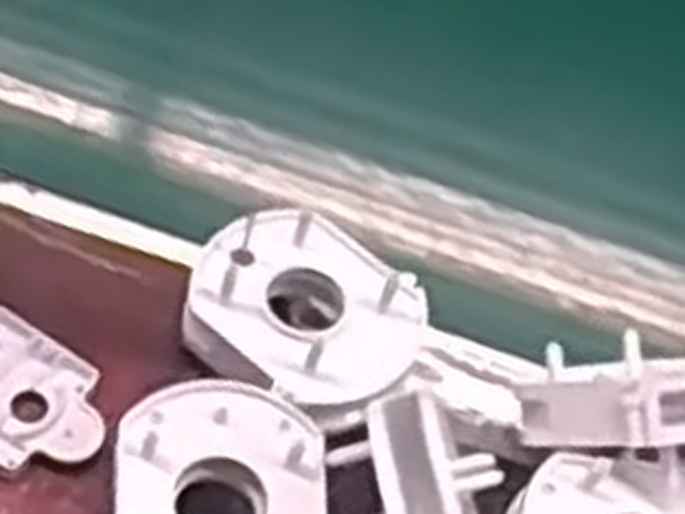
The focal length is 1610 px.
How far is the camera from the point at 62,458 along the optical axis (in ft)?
1.537

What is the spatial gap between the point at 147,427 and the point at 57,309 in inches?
2.92

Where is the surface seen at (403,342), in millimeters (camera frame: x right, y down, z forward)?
(18, 26, 495)

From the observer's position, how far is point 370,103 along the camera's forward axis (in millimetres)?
1038

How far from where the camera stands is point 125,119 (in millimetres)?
561

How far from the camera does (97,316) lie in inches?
19.75

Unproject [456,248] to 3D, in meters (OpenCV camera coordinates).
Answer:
(0.037, -0.003, 0.557)

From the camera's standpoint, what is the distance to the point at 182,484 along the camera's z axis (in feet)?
1.477

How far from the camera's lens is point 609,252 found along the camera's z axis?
0.571m

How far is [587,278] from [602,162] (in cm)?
51.7

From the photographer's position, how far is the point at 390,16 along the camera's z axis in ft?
3.328

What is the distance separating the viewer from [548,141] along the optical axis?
3.495ft

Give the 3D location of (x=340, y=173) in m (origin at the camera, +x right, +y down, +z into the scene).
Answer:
(-0.001, -0.029, 0.570)

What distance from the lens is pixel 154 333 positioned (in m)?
0.504
